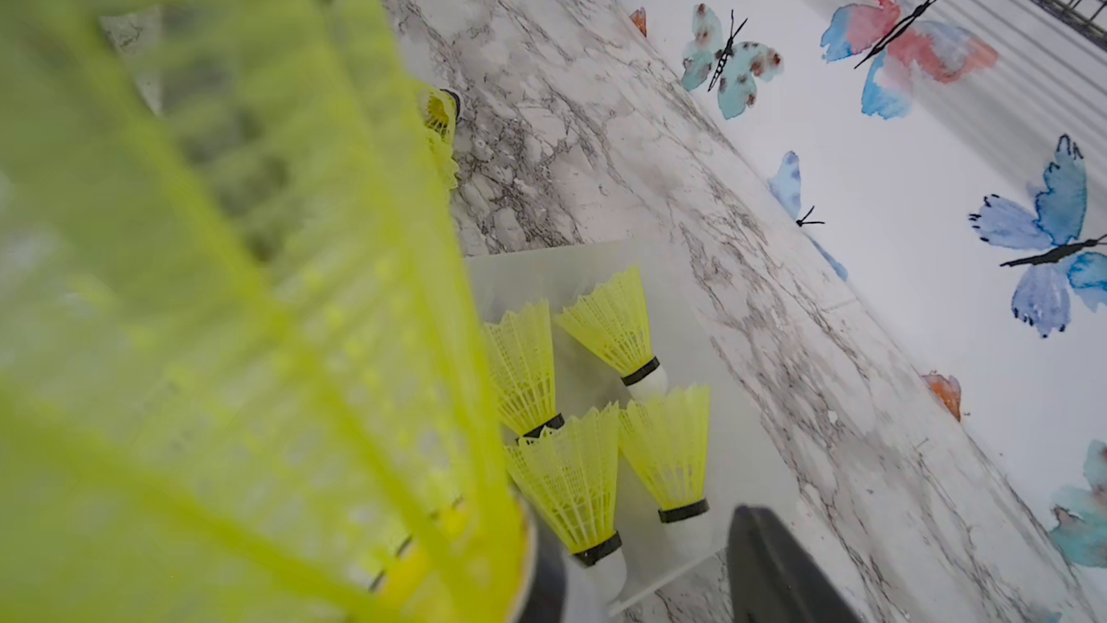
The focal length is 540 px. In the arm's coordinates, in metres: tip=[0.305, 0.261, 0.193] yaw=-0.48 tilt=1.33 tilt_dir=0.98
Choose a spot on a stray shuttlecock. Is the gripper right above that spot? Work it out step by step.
Stray shuttlecock: at (663, 427)
Where the gripper would land: below the image
Offset right in the image ≈ 0.099 m
Offset up in the image ≈ 0.111 m
Image right, in the arm's axes = (cos(yaw), sin(yaw)) = (cos(-0.48), sin(-0.48)) = (0.887, -0.462)
Image up, in the arm's axes = (-sin(yaw), cos(yaw)) = (0.462, 0.887)
Move = offset right * image right + offset up * image up = 0.099 * (0.887, -0.462) + 0.111 * (0.462, 0.887) = (0.139, 0.053) m
Target = tip + move = (0.305, 0.261) + (0.139, 0.053) = (0.444, 0.314) m
Length of the move = sqrt(0.139^2 + 0.053^2) = 0.149 m
Lined up (within 0.02 m)? 0.149 >= 0.02, so no
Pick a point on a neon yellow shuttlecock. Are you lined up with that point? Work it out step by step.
Neon yellow shuttlecock: at (518, 336)
Where the gripper would land: below the image
Offset right in the image ≈ 0.013 m
Offset up in the image ≈ 0.132 m
Image right, in the arm's axes = (cos(yaw), sin(yaw)) = (cos(-0.48), sin(-0.48)) = (0.887, -0.462)
Image up, in the arm's axes = (-sin(yaw), cos(yaw)) = (0.462, 0.887)
Move = offset right * image right + offset up * image up = 0.013 * (0.887, -0.462) + 0.132 * (0.462, 0.887) = (0.073, 0.111) m
Target = tip + move = (0.305, 0.261) + (0.073, 0.111) = (0.378, 0.372) m
Length of the move = sqrt(0.073^2 + 0.111^2) = 0.133 m
Lined up (within 0.02 m)? 0.133 >= 0.02, so no
